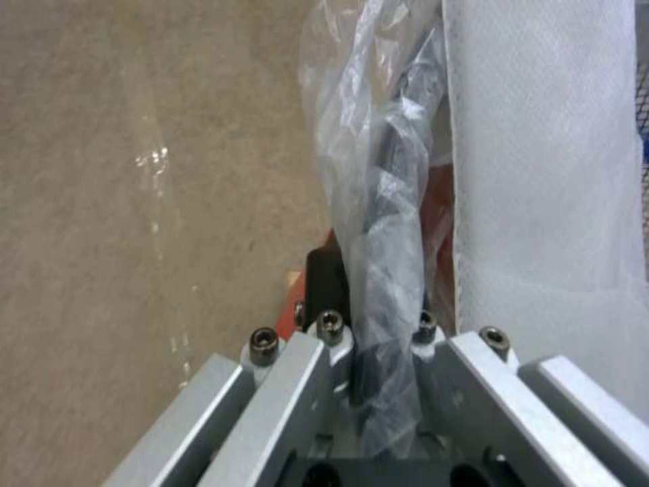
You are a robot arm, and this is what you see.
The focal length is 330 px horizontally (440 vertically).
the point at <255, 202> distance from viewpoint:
20.4 inches
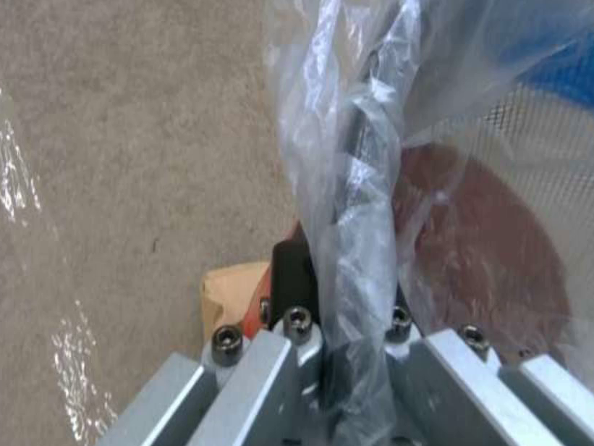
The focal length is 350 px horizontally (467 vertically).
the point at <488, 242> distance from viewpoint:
8.0 inches
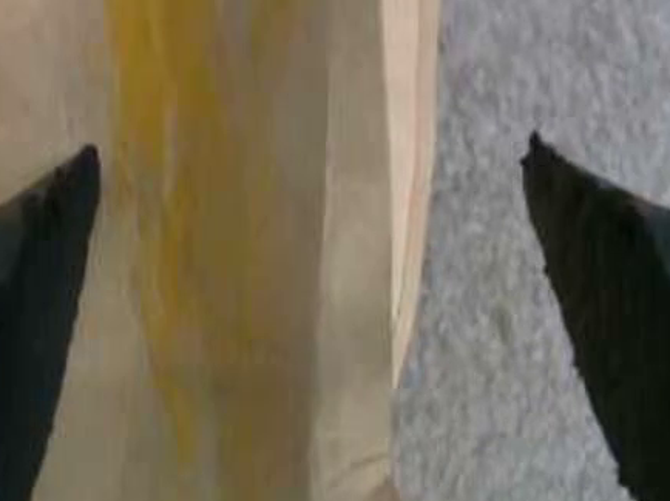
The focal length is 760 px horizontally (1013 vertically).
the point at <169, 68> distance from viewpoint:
5.0 inches
